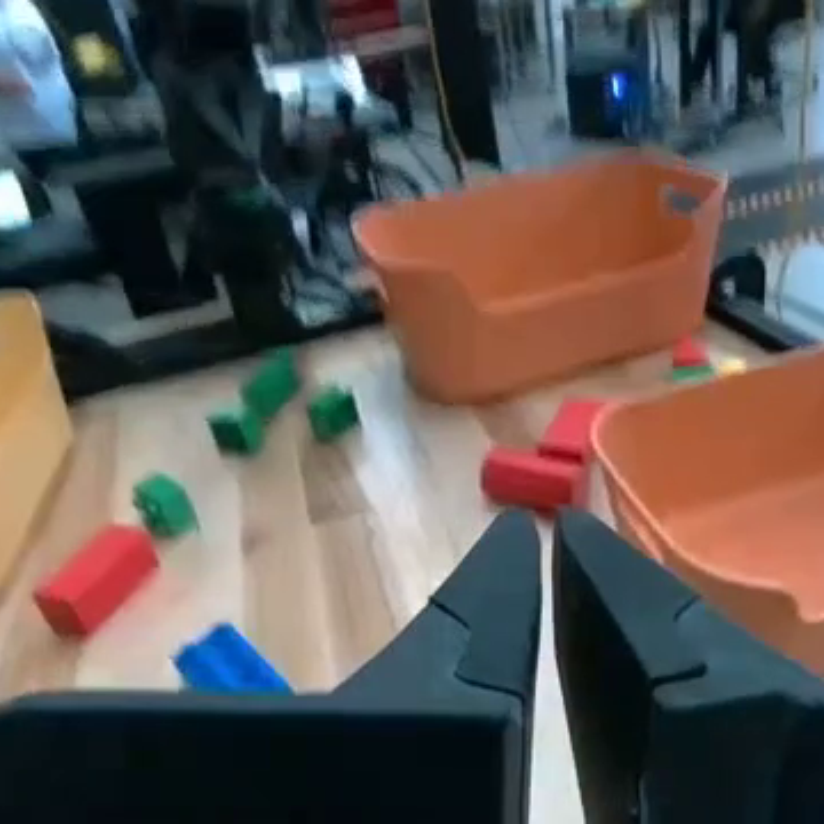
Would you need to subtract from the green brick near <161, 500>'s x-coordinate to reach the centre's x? no
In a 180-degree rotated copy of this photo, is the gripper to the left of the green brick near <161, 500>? yes
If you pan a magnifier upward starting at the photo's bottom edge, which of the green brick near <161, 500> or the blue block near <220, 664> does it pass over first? the blue block
